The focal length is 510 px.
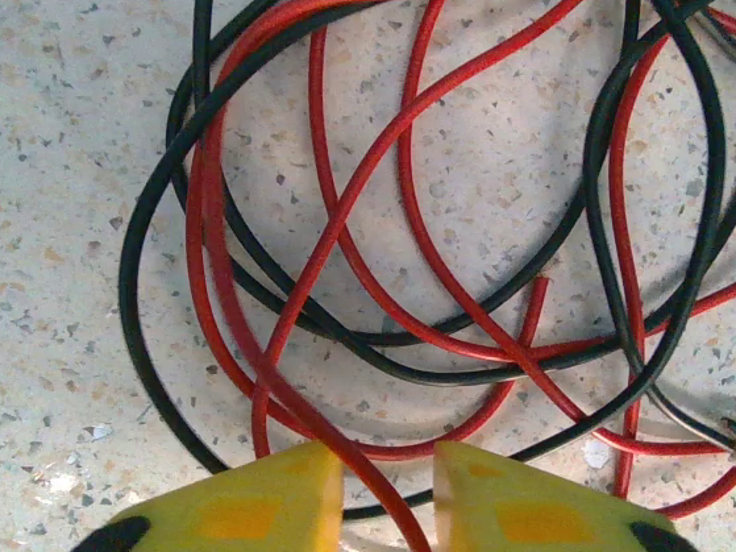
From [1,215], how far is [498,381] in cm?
11.5

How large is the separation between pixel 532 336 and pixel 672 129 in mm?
63

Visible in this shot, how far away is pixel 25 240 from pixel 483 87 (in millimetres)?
107

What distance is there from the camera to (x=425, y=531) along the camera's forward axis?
12.4 cm

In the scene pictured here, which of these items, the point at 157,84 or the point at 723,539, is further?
the point at 723,539

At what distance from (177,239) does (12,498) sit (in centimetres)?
6.7

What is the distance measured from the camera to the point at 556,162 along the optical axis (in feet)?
0.402

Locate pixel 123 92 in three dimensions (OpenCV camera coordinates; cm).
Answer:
(-5.3, -3.9, 11.1)

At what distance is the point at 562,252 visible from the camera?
0.405 ft

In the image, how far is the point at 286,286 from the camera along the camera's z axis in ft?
0.363

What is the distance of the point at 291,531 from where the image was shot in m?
0.062

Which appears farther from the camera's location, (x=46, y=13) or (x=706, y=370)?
(x=706, y=370)

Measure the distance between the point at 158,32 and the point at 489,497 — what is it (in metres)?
0.111

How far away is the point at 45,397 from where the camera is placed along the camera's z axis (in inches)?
4.43

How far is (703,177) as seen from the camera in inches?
5.01

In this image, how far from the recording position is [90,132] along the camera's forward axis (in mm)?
111

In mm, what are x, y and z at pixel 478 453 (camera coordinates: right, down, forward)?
(18, 29, 83)

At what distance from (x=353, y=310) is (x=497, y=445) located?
1.95 inches

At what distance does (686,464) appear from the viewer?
0.131 m

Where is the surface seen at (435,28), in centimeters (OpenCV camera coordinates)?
(1.5, -5.7, 11.7)
